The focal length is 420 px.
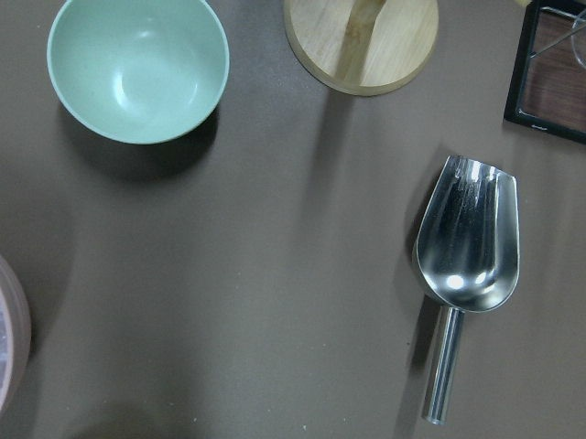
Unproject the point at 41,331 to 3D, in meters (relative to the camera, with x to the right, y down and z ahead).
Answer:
(-0.212, 0.096, 0.355)

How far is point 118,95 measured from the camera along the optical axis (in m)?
0.363

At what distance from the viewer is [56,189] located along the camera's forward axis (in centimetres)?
36.2

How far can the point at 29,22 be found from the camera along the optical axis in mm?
367

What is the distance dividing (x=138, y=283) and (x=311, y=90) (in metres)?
0.235

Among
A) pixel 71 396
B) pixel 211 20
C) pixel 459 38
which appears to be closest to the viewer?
pixel 211 20

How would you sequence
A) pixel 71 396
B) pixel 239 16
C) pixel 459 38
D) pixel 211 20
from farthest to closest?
1. pixel 459 38
2. pixel 239 16
3. pixel 71 396
4. pixel 211 20

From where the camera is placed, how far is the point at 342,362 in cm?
38.7

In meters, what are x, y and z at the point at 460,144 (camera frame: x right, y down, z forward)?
(0.162, -0.072, 0.413)

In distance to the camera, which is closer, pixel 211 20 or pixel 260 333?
pixel 211 20

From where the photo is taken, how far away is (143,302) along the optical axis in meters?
0.367

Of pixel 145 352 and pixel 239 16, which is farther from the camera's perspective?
pixel 239 16

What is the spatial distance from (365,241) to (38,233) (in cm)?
28.6

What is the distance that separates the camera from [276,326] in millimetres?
381

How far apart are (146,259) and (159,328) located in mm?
61

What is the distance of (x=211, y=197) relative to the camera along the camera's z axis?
37.9cm

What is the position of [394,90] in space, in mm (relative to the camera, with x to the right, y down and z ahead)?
(96, -123, 406)

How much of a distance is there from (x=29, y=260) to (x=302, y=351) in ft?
0.812

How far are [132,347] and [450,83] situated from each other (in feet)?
1.257

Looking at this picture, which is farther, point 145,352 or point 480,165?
point 480,165

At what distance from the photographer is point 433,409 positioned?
341mm

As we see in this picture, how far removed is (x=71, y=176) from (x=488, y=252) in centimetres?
37.2

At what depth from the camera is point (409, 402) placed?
0.393 metres
